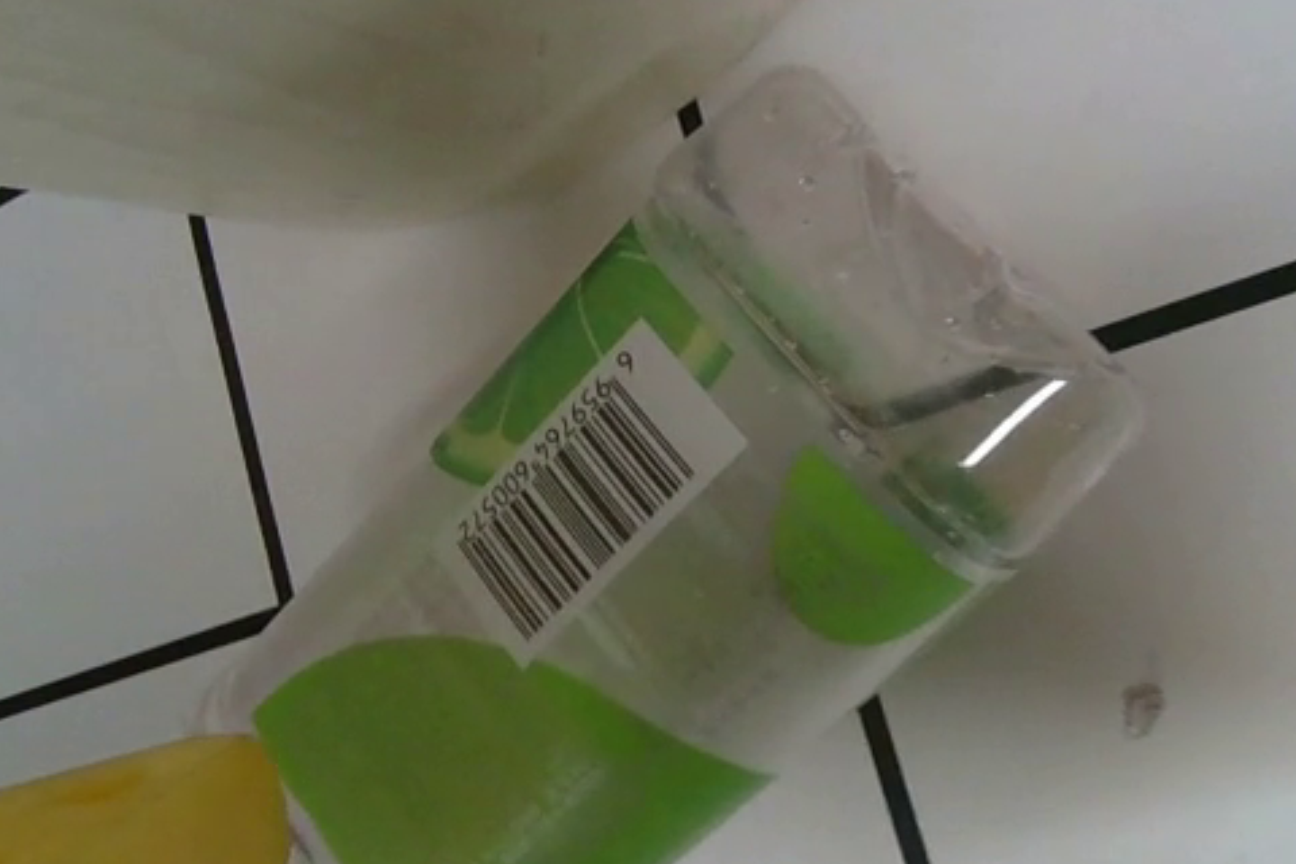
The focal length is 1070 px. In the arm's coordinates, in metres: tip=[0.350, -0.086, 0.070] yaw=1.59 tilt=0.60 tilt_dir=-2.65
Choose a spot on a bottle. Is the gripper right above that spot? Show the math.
Bottle: pixel (800, 422)
Where the gripper would land: (933, 668)
Error right in the picture ≈ -0.002 m
Error up in the picture ≈ 0.033 m
Picture right, in the arm's axes = (cos(yaw), sin(yaw)) = (cos(1.59), sin(1.59)) = (-0.019, 1.000)
Picture up, in the arm's axes = (-sin(yaw), cos(yaw)) = (-1.000, -0.019)
Move = error right × picture right + error up × picture up = -0.002 × (-0.019, 1.000) + 0.033 × (-1.000, -0.019) = (-0.033, -0.003) m
New position = tip + move = (0.350, -0.086) + (-0.033, -0.003) = (0.317, -0.089) m
Length of the move = √((-0.033)² + (-0.003)²) = 0.033 m
Lined up (within 0.02 m)? 0.033 ≥ 0.02, so no
